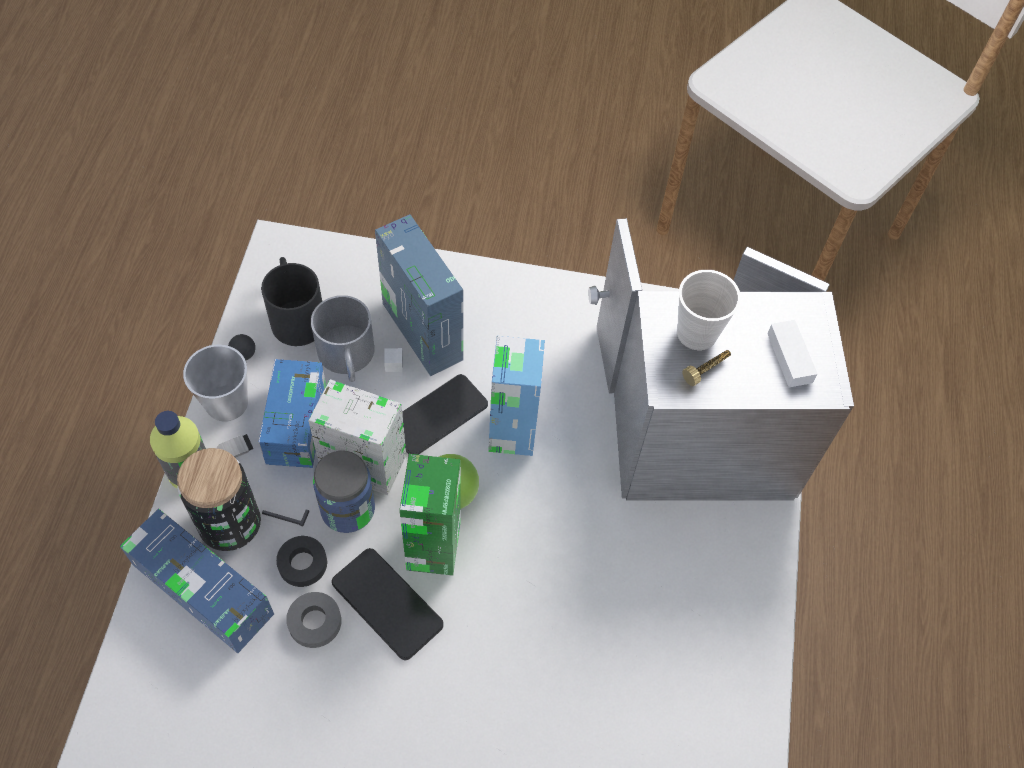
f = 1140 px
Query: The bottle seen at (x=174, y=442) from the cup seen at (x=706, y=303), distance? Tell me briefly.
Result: approx 0.71 m
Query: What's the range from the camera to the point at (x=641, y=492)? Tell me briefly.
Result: I'd say 1.58 m.
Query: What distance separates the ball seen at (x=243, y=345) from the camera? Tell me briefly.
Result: The ball seen at (x=243, y=345) sits about 1.67 m away.
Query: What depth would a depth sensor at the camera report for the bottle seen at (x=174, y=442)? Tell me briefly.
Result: Approximately 1.49 m.
